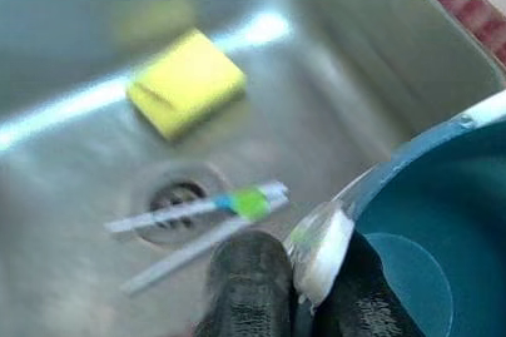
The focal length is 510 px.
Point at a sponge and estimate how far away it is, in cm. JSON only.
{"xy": [193, 78], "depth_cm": 45.6}
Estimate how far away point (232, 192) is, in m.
0.436
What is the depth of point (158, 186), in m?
0.446
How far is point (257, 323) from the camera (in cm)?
5.8
